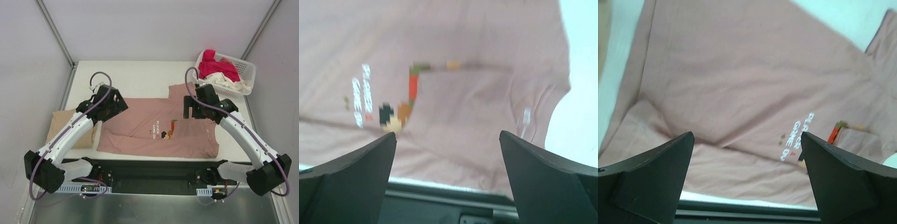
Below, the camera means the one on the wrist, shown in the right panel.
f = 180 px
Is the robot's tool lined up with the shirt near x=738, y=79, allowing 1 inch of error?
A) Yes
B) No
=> B
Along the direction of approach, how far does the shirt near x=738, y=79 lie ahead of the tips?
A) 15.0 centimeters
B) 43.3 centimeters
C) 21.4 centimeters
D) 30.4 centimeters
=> A
